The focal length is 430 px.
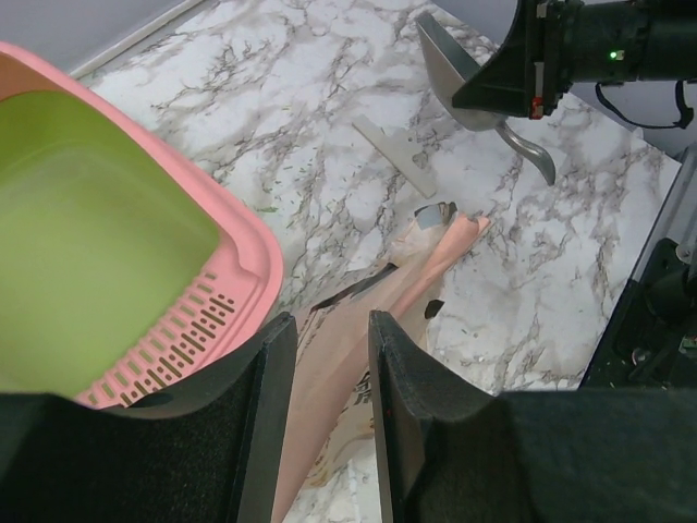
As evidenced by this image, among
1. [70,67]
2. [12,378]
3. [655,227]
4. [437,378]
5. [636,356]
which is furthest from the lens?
[655,227]

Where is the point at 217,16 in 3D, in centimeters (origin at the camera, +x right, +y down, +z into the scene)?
(-19.8, -36.6, 61.9)

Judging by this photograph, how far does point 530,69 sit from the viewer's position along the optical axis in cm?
35.4

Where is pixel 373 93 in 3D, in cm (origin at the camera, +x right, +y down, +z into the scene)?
(2.9, -24.9, 60.9)

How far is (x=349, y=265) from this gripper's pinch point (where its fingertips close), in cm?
35.2

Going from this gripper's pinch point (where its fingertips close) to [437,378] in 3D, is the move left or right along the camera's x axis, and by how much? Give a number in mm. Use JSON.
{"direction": "right", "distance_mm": 24}

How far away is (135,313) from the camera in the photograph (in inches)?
17.25

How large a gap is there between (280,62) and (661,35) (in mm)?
459

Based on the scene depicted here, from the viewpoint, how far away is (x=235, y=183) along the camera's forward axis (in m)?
0.518

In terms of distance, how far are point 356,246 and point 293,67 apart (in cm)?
29.0

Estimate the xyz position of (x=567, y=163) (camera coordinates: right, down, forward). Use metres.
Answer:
(0.313, -0.150, 0.616)

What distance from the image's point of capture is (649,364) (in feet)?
1.657

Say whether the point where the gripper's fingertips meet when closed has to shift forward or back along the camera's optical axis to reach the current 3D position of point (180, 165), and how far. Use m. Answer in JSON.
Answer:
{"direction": "forward", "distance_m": 0.229}

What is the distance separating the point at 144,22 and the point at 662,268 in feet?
2.578

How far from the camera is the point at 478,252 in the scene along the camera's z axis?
0.536m

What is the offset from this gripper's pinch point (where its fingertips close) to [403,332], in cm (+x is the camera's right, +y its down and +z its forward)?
(2.1, 0.0, -3.1)

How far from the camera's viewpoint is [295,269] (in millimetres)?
489

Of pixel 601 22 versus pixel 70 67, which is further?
pixel 70 67

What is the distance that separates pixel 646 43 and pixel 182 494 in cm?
39.5

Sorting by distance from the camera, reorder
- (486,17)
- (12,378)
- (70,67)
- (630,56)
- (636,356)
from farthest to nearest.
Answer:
(486,17) → (70,67) → (636,356) → (12,378) → (630,56)

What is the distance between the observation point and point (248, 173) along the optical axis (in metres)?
0.527

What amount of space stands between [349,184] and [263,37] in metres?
0.272

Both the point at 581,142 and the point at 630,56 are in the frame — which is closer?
the point at 630,56

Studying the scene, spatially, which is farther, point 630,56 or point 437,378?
point 630,56

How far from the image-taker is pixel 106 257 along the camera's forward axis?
0.455 metres

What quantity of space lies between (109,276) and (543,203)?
0.545m

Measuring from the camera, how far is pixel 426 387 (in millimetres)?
81
